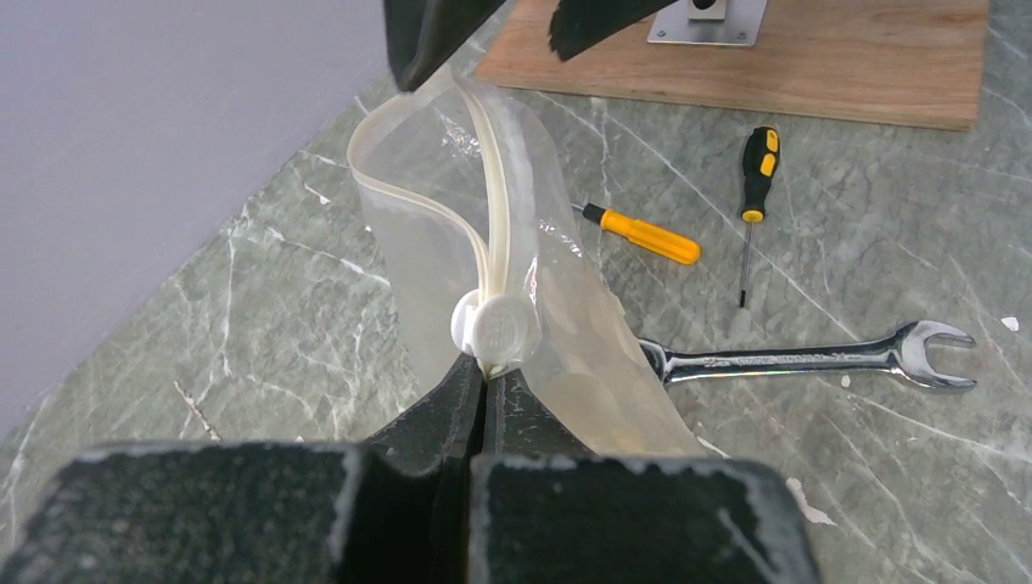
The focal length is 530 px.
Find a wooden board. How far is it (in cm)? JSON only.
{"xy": [851, 60], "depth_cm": 44.2}
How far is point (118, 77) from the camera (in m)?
0.44
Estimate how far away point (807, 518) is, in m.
0.31
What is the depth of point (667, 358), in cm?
37.0
